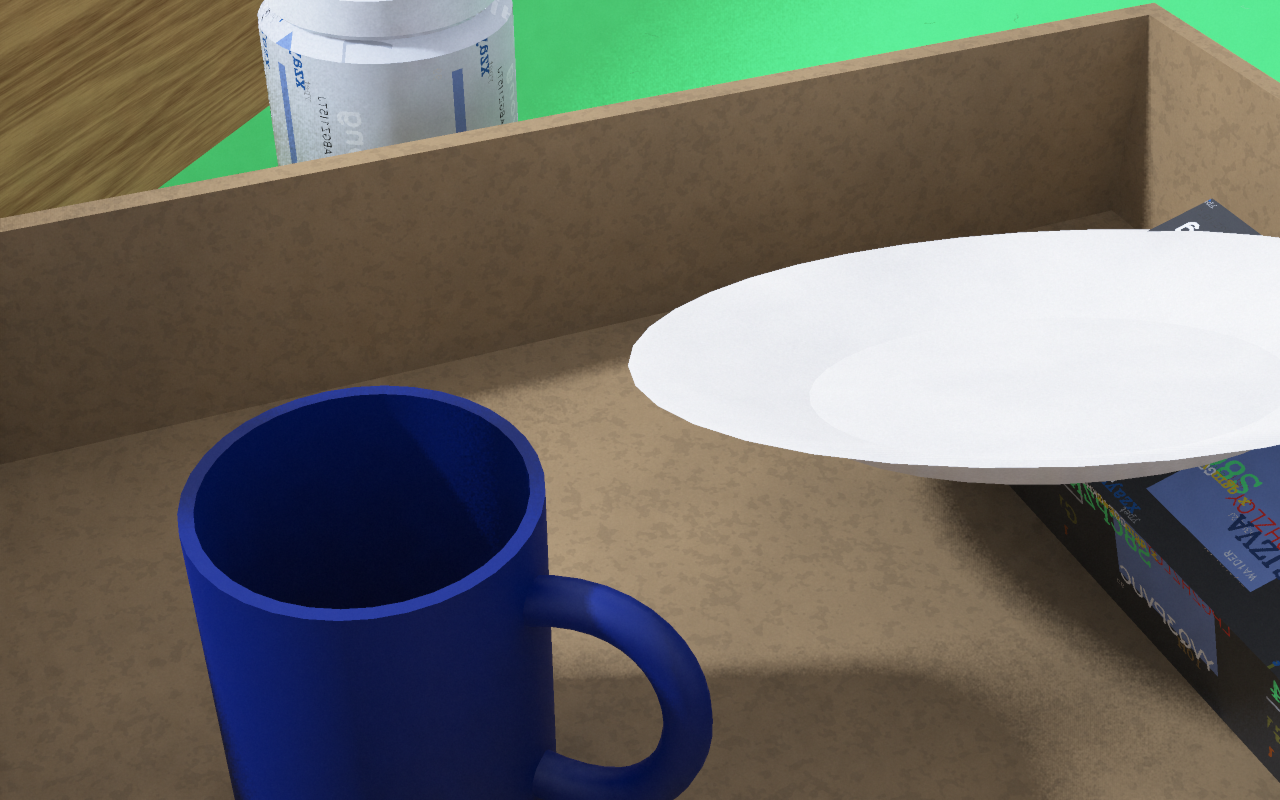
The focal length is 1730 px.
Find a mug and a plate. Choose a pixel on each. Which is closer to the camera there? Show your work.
Mug: at (421, 663), depth ≈ 31.6 cm
Plate: at (991, 355), depth ≈ 42.5 cm
Compare the depths: 31.6 < 42.5
Answer: mug
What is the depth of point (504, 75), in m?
0.533
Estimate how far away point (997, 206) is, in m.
0.572
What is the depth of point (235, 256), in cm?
47.3
